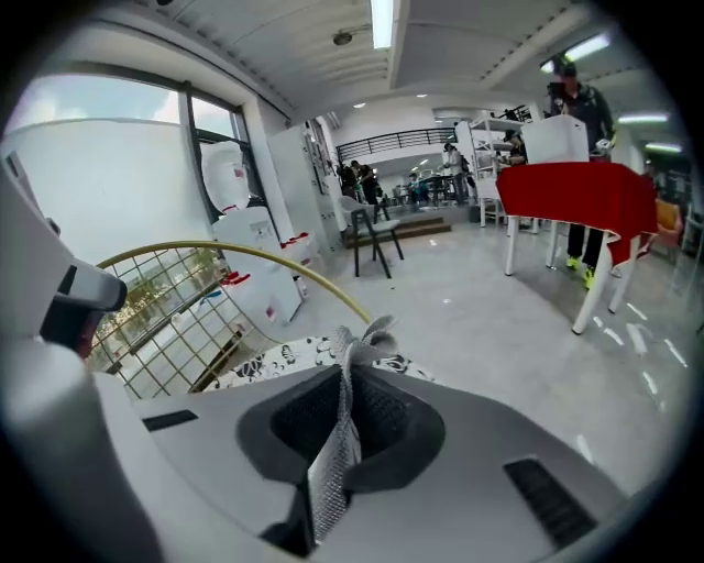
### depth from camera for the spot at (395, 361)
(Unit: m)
around 0.18m

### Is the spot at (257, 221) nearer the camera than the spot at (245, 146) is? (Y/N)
Y

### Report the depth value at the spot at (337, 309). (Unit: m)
around 1.21m

